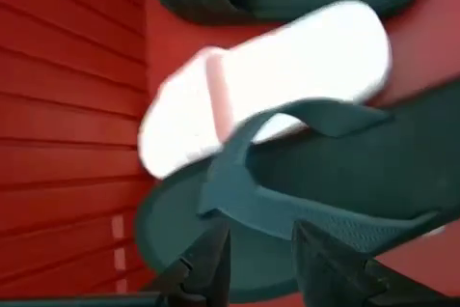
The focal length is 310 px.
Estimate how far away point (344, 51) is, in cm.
22.2
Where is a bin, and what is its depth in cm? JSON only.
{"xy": [46, 68], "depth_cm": 24.4}
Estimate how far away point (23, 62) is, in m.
0.23
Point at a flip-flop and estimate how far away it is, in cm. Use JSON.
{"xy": [399, 166], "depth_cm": 20.1}
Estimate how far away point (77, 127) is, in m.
0.27
